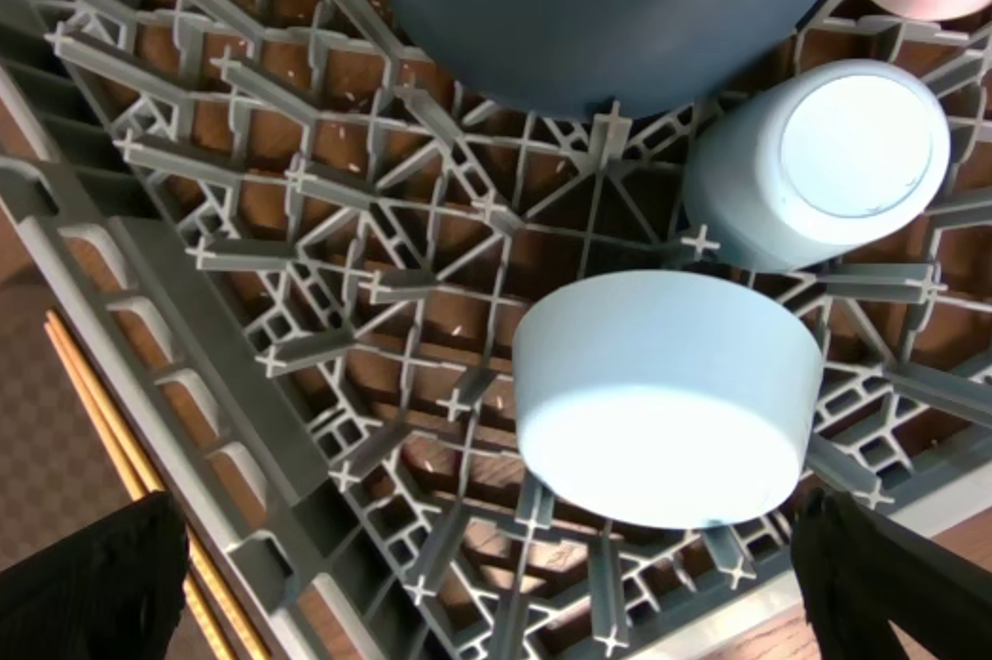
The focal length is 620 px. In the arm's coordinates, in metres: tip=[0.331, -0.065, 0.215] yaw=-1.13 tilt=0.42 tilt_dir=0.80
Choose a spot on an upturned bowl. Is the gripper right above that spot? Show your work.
Upturned bowl: pixel (668, 391)
Where the gripper would land: (533, 407)
Gap right in the image ≈ 0.043 m
Gap up in the image ≈ 0.009 m
Image right, in the arm's axes = (cos(yaw), sin(yaw)) = (cos(-1.13), sin(-1.13)) = (0.427, -0.904)
Image up, in the arm's axes = (-sin(yaw), cos(yaw)) = (0.904, 0.427)
Move = gap right * image right + gap up * image up = 0.043 * (0.427, -0.904) + 0.009 * (0.904, 0.427) = (0.026, -0.035) m
Goal = tip + move = (0.331, -0.065) + (0.026, -0.035) = (0.357, -0.100) m
Length of the move = sqrt(0.026^2 + (-0.035)^2) = 0.044 m
Lined up (within 0.02 m)? 0.044 >= 0.02, so no
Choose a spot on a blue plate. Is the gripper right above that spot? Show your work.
Blue plate: pixel (606, 27)
Where the gripper would land: (533, 407)
Gap right in the image ≈ 0.023 m
Gap up in the image ≈ 0.127 m
Image right, in the arm's axes = (cos(yaw), sin(yaw)) = (cos(-1.13), sin(-1.13)) = (0.427, -0.904)
Image up, in the arm's axes = (-sin(yaw), cos(yaw)) = (0.904, 0.427)
Move = gap right * image right + gap up * image up = 0.023 * (0.427, -0.904) + 0.127 * (0.904, 0.427) = (0.125, 0.033) m
Goal = tip + move = (0.331, -0.065) + (0.125, 0.033) = (0.456, -0.032) m
Length of the move = sqrt(0.125^2 + 0.033^2) = 0.129 m
Lined up (within 0.02 m)? 0.129 >= 0.02, so no
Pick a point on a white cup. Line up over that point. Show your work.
White cup: pixel (826, 162)
Where the gripper would land: (533, 407)
Gap right in the image ≈ 0.091 m
Gap up in the image ≈ 0.081 m
Image right, in the arm's axes = (cos(yaw), sin(yaw)) = (cos(-1.13), sin(-1.13)) = (0.427, -0.904)
Image up, in the arm's axes = (-sin(yaw), cos(yaw)) = (0.904, 0.427)
Move = gap right * image right + gap up * image up = 0.091 * (0.427, -0.904) + 0.081 * (0.904, 0.427) = (0.112, -0.048) m
Goal = tip + move = (0.331, -0.065) + (0.112, -0.048) = (0.443, -0.113) m
Length of the move = sqrt(0.112^2 + (-0.048)^2) = 0.122 m
Lined up already (within 0.02 m)? 0.122 >= 0.02, so no
